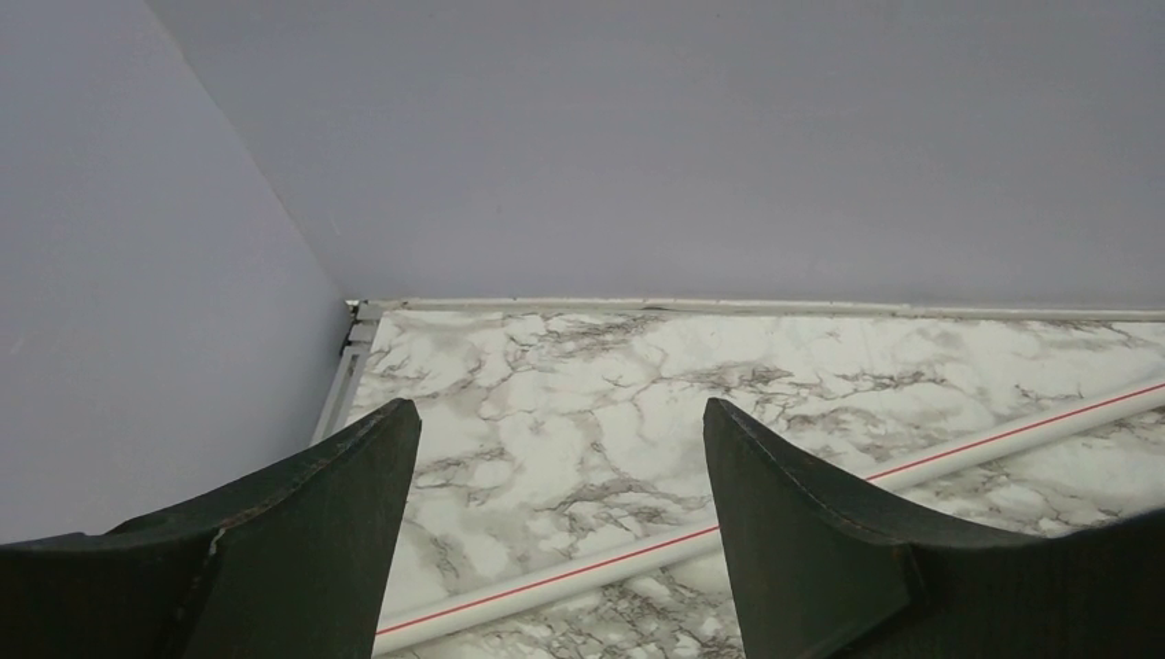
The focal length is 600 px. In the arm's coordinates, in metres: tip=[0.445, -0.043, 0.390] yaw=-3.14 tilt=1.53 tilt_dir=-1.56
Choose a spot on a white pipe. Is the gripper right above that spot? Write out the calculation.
White pipe: at (544, 586)
Going straight down, the gripper lands: below the picture
Gap right in the picture ≈ -0.048 m
Gap up in the picture ≈ 0.053 m
Picture right, in the arm's axes = (cos(yaw), sin(yaw)) = (cos(-3.14), sin(-3.14)) = (-1.000, -0.002)
Picture up, in the arm's axes = (-sin(yaw), cos(yaw)) = (0.002, -1.000)
Move = gap right · picture right + gap up · picture up = -0.048 · (-1.000, -0.002) + 0.053 · (0.002, -1.000) = (0.048, -0.053) m
Goal = tip + move = (0.445, -0.043) + (0.048, -0.053) = (0.493, -0.096) m
Distance to move = √(0.048² + (-0.053)²) = 0.072 m
Lined up (within 0.02 m)? 0.072 ≥ 0.02, so no
